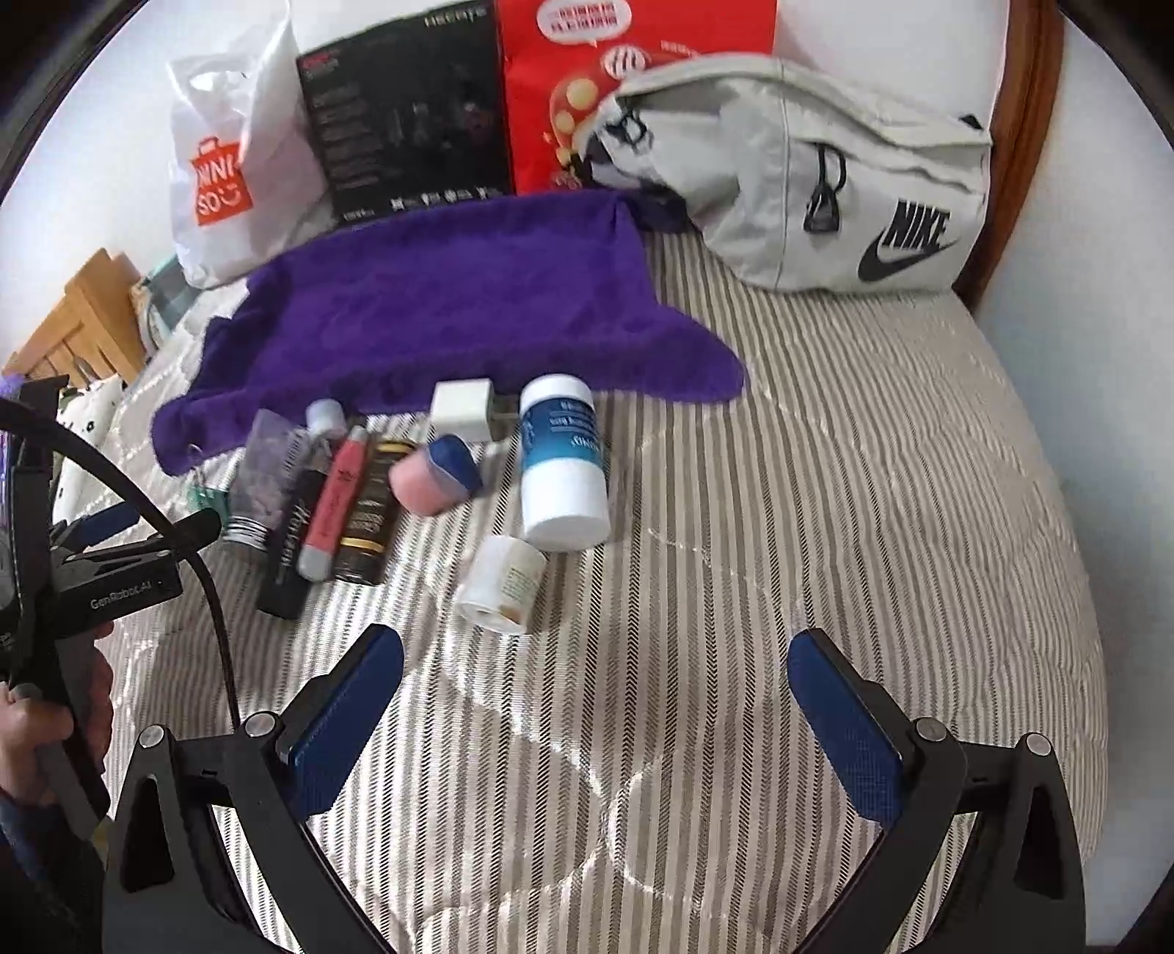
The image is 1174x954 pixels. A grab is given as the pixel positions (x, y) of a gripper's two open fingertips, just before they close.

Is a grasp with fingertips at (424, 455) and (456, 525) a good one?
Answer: Yes

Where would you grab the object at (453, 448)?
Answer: [[370, 509], [507, 448]]

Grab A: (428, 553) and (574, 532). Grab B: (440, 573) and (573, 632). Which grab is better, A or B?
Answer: B

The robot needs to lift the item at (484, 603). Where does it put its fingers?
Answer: [[453, 578], [565, 605]]

